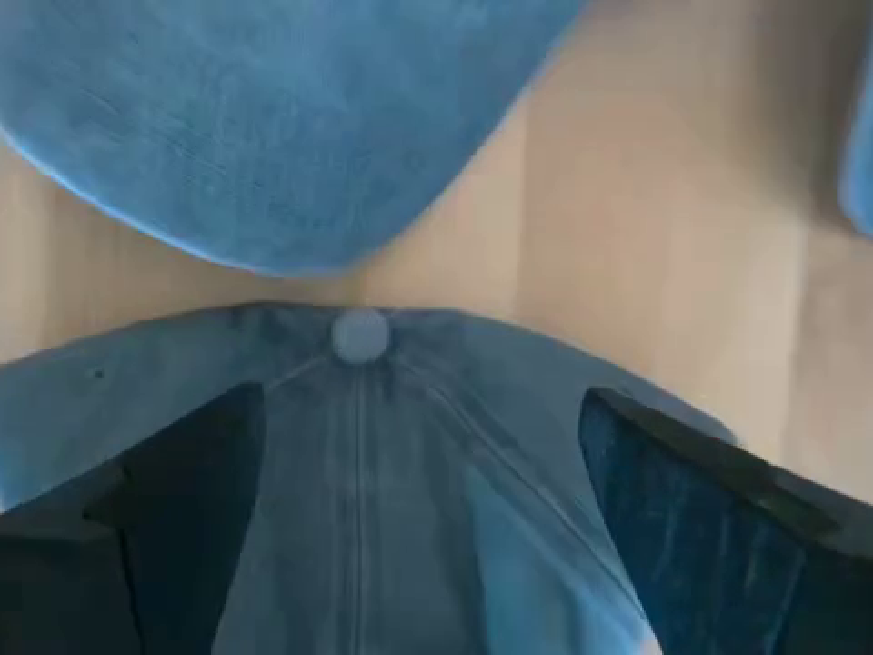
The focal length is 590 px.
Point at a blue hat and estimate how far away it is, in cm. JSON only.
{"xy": [264, 126], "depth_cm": 16.0}
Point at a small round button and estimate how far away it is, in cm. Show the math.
Location: (361, 330)
Endpoints: (331, 336), (390, 336)
Apparent size = 390 - 331 = 59 px
Physical size ~ 1.6 cm
Depth = focal length * physical size / apparent size = 590 * 1.6 / 59 = 16.0 cm
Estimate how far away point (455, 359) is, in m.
0.169
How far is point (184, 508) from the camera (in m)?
0.074
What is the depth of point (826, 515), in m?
0.061
